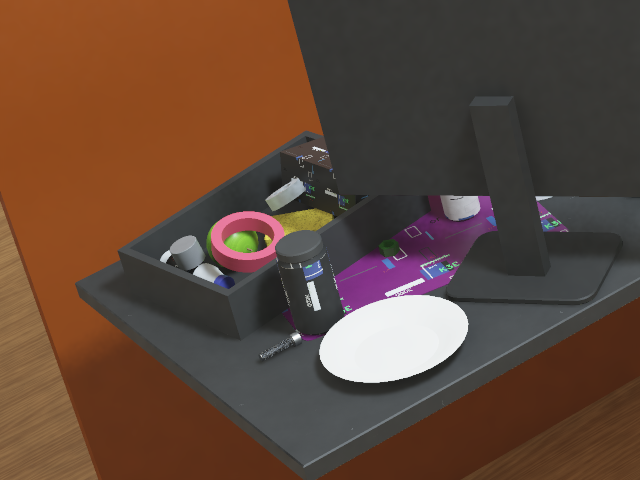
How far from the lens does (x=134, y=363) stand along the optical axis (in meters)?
3.86

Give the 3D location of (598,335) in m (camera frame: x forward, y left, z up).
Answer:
(4.374, -0.521, -0.178)

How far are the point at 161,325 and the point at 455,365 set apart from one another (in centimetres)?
48.9

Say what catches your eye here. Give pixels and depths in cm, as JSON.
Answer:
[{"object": "monitor", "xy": [485, 122], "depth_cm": 310.9}, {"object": "jar", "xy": [308, 282], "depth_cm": 319.0}]

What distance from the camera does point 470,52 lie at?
308.9cm

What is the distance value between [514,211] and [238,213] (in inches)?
17.32

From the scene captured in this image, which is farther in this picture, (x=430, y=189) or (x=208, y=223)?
(x=208, y=223)

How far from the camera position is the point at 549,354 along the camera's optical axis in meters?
4.33

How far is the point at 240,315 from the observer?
10.707 ft

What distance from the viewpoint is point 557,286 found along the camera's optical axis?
3.18 meters

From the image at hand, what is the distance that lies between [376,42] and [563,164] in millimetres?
299

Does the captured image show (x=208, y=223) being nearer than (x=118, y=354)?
Yes

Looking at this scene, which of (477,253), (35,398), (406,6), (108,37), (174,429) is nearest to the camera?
(406,6)

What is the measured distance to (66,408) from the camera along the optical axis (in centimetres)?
484.8

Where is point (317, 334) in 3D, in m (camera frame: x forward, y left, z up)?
(3.237, 0.003, -0.131)

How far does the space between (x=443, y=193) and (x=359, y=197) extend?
20.0cm

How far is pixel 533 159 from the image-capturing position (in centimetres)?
314.4

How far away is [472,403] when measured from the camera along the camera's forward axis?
4270 mm
